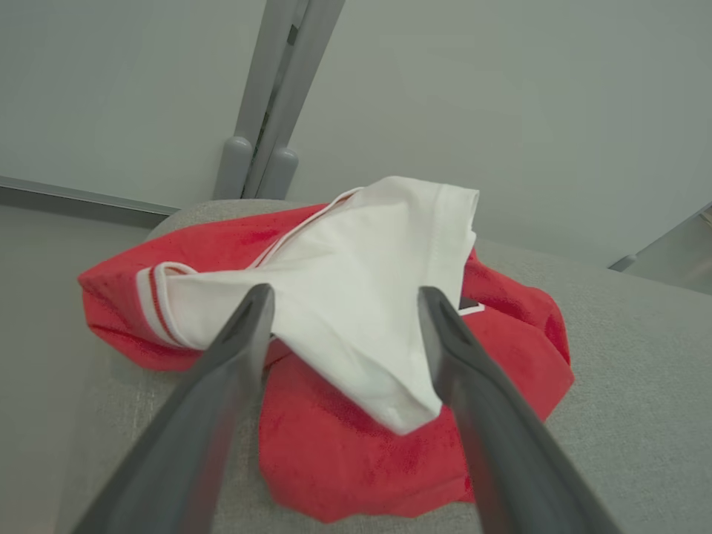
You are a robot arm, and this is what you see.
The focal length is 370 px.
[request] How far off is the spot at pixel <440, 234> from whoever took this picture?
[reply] 16.9 centimetres
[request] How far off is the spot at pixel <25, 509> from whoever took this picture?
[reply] 33.2 centimetres
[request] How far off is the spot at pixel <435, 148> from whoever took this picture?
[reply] 60.7 centimetres
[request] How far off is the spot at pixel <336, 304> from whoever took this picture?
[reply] 13.7 centimetres
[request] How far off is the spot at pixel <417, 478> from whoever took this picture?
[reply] 13.5 centimetres
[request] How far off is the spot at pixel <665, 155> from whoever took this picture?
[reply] 70.8 centimetres
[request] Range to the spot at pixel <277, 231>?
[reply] 19.3 centimetres
